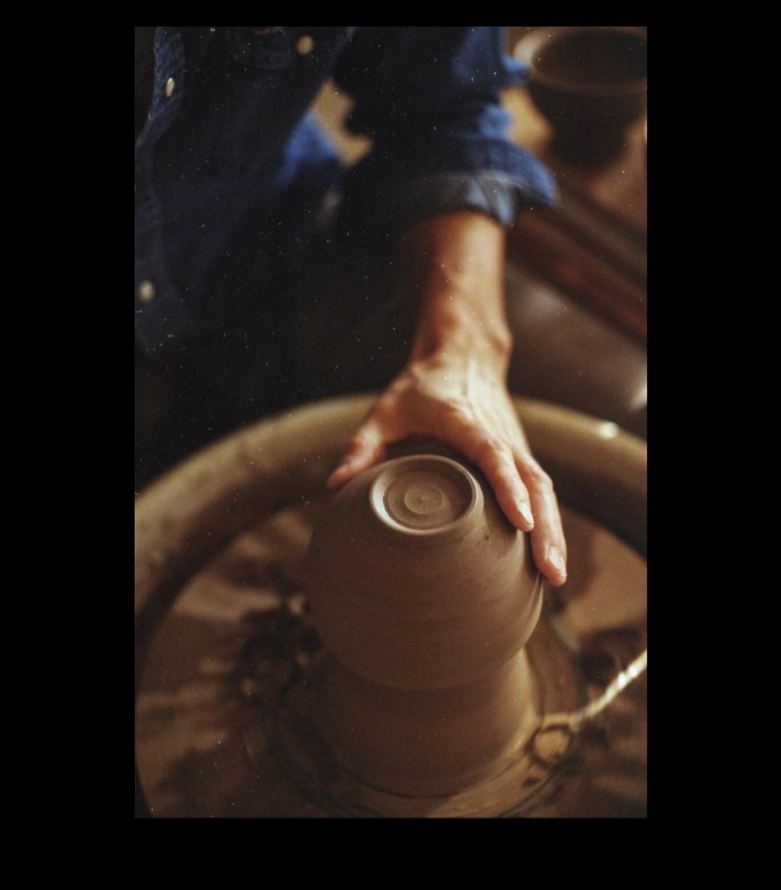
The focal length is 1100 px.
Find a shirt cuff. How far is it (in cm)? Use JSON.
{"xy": [473, 195], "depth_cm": 89.1}
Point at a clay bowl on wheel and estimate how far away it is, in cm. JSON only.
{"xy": [423, 627], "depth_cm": 76.5}
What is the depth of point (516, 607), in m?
0.78
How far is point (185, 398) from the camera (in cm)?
90.0
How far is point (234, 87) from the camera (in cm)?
81.4
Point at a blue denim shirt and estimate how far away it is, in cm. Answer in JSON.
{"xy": [285, 165], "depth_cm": 88.4}
